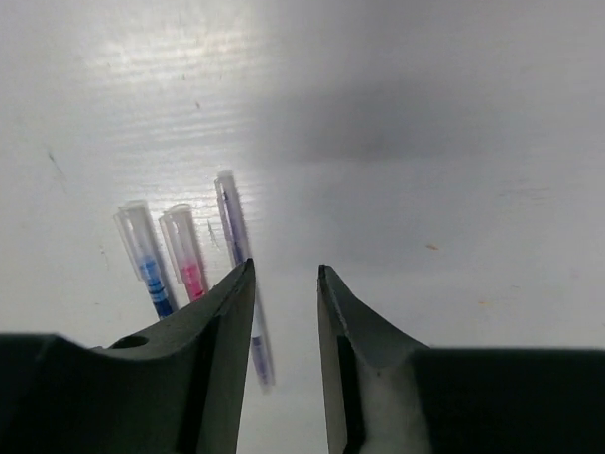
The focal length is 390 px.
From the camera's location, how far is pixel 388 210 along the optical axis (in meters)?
0.212

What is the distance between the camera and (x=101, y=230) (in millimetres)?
212

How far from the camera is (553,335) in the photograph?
10.08 inches

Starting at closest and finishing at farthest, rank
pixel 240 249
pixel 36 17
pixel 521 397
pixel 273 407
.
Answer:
pixel 521 397 < pixel 36 17 < pixel 240 249 < pixel 273 407

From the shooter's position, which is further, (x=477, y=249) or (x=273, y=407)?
(x=273, y=407)

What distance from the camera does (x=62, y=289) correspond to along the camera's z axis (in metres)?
0.228

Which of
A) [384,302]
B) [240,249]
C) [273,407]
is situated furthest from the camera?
[273,407]

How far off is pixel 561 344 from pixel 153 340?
0.282 m

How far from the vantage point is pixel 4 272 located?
221 millimetres

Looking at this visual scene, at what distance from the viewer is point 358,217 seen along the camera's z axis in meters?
0.213

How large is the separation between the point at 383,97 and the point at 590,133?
0.361 ft

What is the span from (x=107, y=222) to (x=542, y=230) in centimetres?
24.3

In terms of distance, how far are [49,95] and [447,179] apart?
7.92 inches

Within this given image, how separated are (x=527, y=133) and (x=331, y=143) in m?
0.100

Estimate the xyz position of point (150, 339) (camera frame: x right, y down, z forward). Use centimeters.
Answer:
(-3.0, 2.2, 7.6)

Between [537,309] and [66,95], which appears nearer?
[66,95]

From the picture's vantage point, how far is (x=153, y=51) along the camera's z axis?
17.3cm

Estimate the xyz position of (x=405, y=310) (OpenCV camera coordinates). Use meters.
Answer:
(0.064, 0.052, 0.243)

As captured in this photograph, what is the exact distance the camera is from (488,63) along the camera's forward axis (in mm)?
180

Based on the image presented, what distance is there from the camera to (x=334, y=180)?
203 millimetres

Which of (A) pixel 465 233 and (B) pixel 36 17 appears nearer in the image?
(B) pixel 36 17

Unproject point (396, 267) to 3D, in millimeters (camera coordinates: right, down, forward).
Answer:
(55, 24, 228)

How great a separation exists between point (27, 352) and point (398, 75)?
7.18 inches
